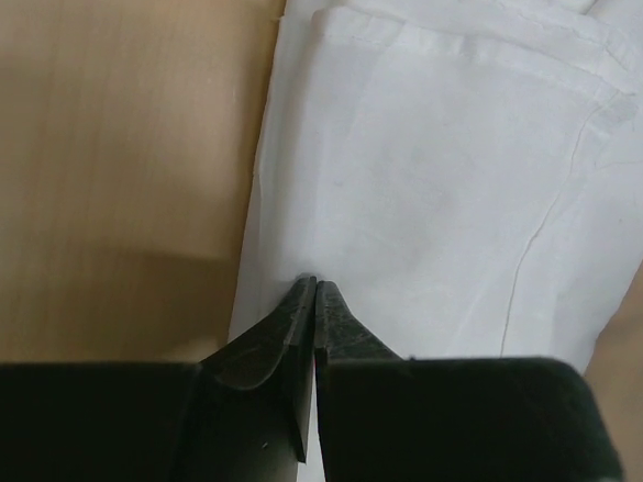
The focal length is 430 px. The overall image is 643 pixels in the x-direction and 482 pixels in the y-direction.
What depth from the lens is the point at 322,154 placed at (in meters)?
0.137

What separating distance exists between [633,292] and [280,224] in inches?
13.07

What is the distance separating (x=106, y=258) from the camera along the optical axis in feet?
0.378

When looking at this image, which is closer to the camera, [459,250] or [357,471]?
[357,471]

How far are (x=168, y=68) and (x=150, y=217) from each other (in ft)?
0.129

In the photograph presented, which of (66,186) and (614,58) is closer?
(66,186)

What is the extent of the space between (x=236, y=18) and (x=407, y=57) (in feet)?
0.192

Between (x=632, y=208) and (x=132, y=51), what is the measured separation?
279 millimetres

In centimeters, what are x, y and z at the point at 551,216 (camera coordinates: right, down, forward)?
(11.4, -1.2, 20.9)

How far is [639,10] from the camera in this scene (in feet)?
0.634

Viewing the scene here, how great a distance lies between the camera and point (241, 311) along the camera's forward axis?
0.142 meters

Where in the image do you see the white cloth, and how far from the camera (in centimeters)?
(452, 170), 16.7 centimeters

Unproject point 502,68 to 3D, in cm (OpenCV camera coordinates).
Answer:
(7.0, -6.6, 16.2)

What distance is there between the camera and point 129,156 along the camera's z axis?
110 mm

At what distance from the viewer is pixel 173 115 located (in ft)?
0.370

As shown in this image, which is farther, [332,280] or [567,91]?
[567,91]

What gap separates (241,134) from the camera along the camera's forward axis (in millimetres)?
124

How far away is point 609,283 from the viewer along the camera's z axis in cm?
27.2
